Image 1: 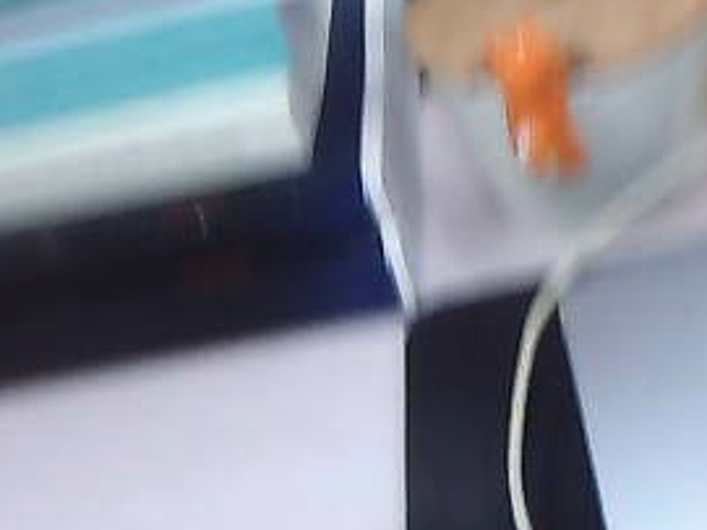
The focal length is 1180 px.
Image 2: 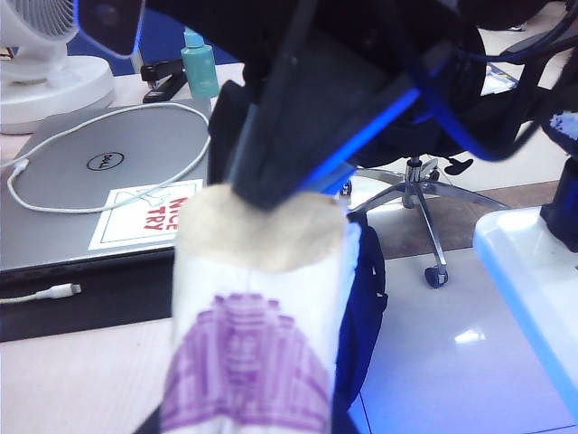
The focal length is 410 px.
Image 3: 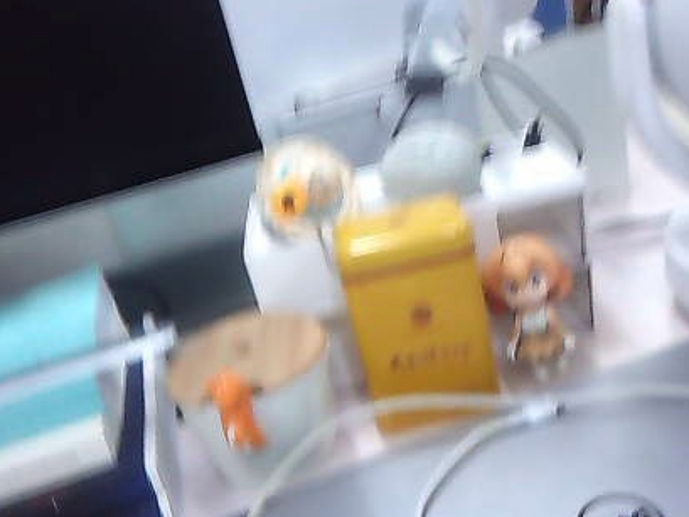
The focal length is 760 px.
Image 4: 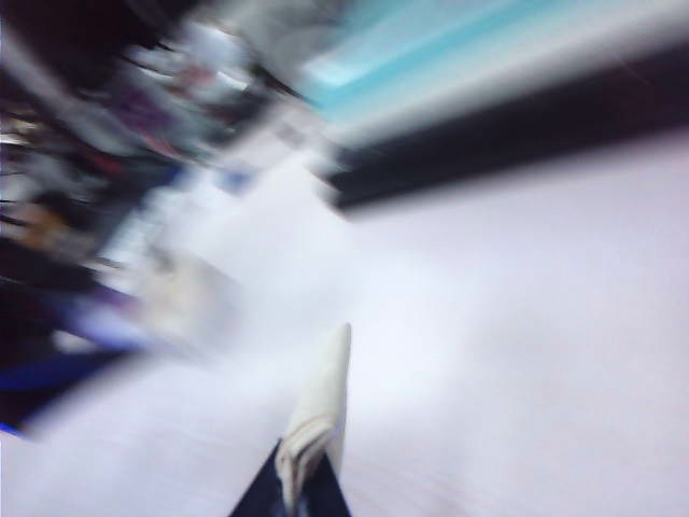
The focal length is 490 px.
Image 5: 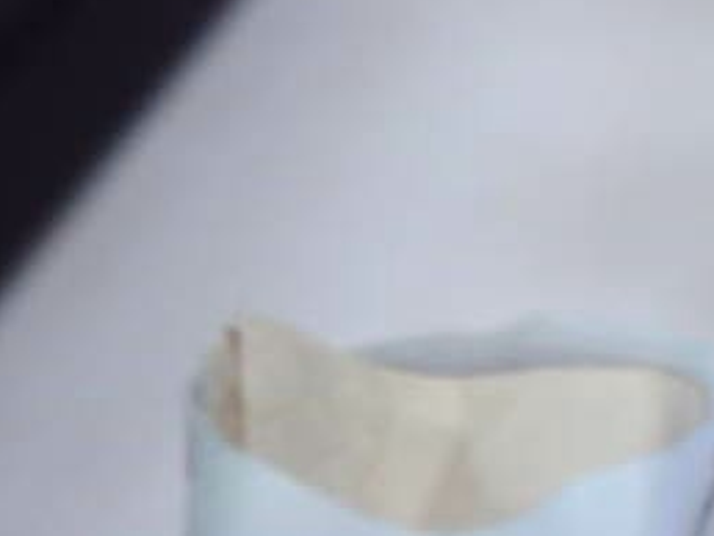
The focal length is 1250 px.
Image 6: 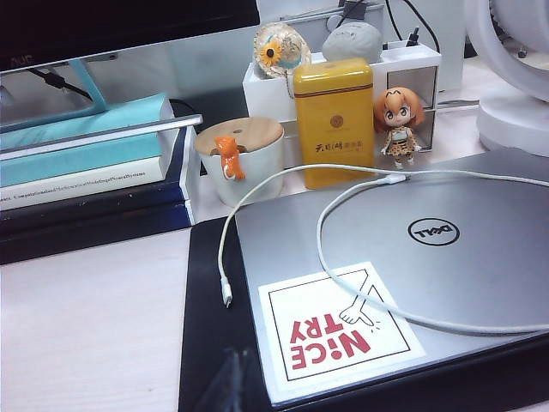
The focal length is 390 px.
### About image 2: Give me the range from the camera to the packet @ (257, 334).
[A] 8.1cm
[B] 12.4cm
A

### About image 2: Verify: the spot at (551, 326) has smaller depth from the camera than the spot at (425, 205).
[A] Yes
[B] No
A

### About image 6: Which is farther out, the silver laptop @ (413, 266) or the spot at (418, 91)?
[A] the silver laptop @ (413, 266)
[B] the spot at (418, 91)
B

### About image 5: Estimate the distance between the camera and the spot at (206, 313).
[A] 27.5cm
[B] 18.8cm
A

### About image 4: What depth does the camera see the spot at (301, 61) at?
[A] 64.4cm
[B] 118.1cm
A

